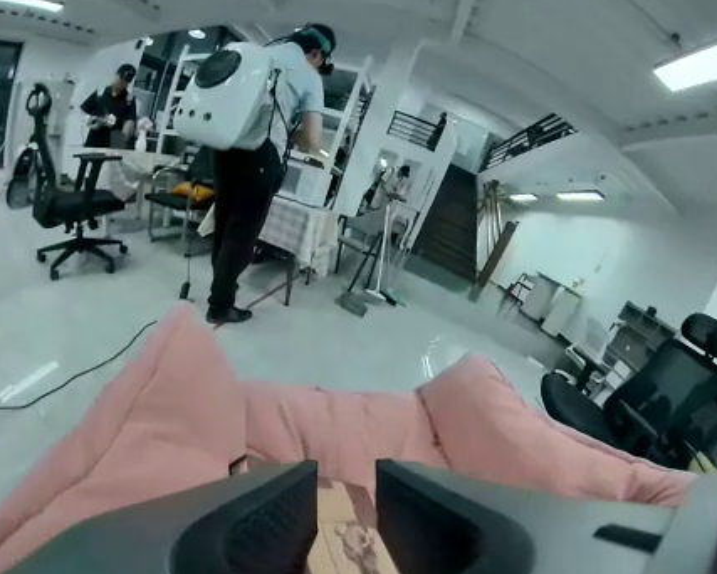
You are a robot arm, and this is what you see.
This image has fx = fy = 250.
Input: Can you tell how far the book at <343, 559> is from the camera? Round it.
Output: 17 cm
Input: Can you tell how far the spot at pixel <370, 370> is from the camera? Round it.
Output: 136 cm
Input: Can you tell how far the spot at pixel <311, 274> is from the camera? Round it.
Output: 238 cm
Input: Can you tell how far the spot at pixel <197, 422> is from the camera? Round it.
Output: 17 cm
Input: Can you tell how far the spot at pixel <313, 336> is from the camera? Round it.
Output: 145 cm
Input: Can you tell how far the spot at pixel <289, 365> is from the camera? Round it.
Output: 115 cm
